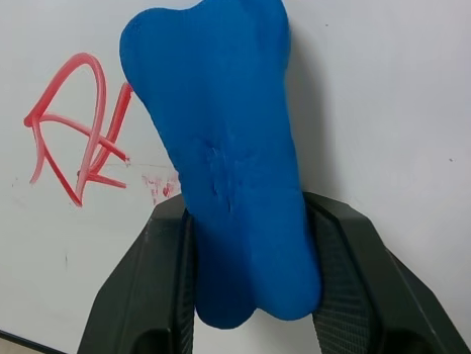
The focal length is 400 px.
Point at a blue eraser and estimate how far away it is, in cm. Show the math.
Position in the image: (204, 65)
Edge pixels: (199, 3), (243, 322)
Apparent size = sqrt((243 - 199)^2 + (322 - 3)^2) = 322 px
Actual size ≈ 6.9 cm
Distance from the camera = focal length * actual size / apparent size = 400 * 6.9 / 322 = 8.6 cm
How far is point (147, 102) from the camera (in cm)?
8.5
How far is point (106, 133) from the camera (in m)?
0.12
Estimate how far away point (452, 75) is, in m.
0.09
